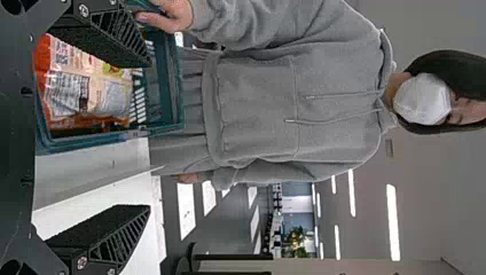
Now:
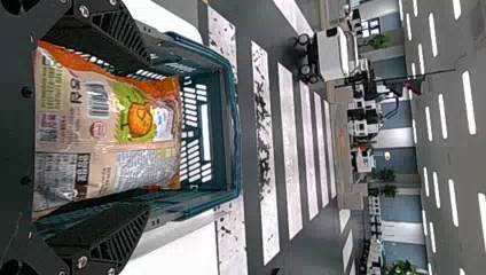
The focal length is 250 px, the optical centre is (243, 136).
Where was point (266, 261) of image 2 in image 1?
[183, 236]
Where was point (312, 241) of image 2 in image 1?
[224, 216]
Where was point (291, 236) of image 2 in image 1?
[206, 212]
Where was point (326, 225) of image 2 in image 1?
[236, 202]
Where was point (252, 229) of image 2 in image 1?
[169, 207]
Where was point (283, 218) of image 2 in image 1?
[198, 196]
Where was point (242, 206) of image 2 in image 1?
[159, 185]
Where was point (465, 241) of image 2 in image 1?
[339, 204]
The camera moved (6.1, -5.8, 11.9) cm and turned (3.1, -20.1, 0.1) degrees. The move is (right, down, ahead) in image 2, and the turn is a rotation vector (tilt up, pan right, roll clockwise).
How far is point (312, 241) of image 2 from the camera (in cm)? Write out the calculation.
Match in image 1: (224, 216)
Lens distortion: small
Corrected for the turn = (224, 216) rotated by (-3.1, 20.1, -0.1) degrees = (314, 235)
Disparity in y = 235 − 241 = -6 px, too small to triangulate
Depth ≈ 385.6 cm
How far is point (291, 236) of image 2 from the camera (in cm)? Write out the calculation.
Match in image 1: (206, 212)
Lens distortion: small
Corrected for the turn = (206, 212) rotated by (-3.1, 20.1, -0.1) degrees = (295, 228)
Disparity in y = 228 − 236 = -8 px, too small to triangulate
Depth ≈ 308.0 cm
